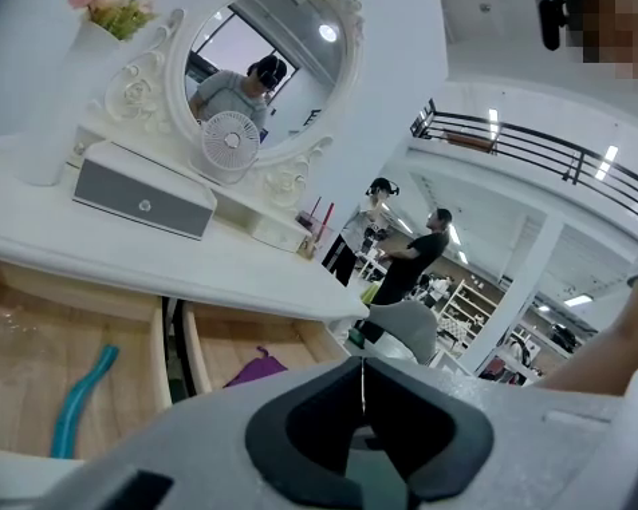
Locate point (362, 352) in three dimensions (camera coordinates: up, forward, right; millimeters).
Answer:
(-511, 970, 212)

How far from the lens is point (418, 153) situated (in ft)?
9.433

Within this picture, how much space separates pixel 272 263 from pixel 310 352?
249mm

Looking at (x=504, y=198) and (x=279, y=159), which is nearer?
(x=279, y=159)

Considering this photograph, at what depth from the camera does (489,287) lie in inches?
142.72

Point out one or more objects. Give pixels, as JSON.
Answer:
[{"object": "mirror", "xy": [326, 34]}]

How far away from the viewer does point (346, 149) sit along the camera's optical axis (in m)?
0.748

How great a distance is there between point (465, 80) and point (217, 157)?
5.329 meters

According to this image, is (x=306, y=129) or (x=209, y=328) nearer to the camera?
(x=209, y=328)

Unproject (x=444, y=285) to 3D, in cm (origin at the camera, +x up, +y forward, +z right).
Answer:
(-72.1, 403.5, 285.3)

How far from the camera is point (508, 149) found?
81.06 inches

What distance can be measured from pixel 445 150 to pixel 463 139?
0.554 metres

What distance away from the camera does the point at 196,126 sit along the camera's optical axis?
0.459 m

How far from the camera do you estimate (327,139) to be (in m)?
0.677

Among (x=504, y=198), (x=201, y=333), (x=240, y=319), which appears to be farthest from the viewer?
(x=504, y=198)

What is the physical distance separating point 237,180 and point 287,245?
0.250 m

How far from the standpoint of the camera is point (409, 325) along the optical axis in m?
1.091

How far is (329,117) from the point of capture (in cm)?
64.1
